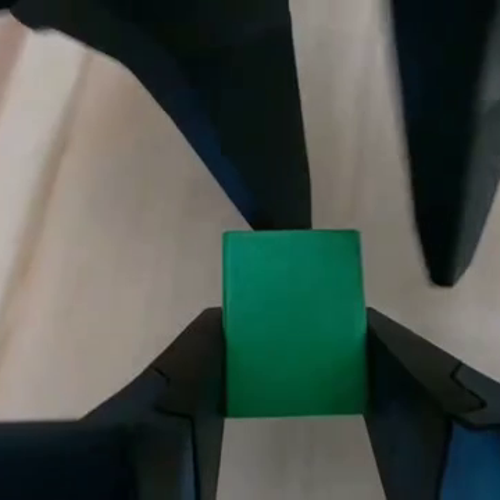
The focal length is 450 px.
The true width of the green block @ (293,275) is 1.1 inches.
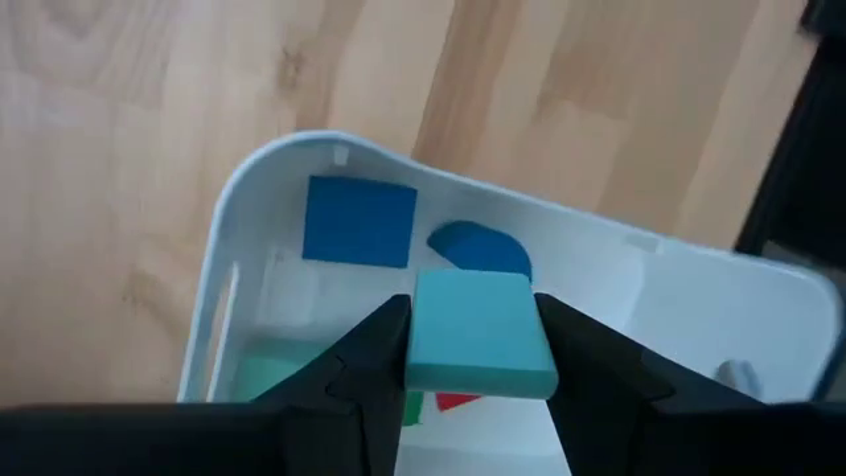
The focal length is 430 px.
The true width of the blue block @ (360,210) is 1.5 inches.
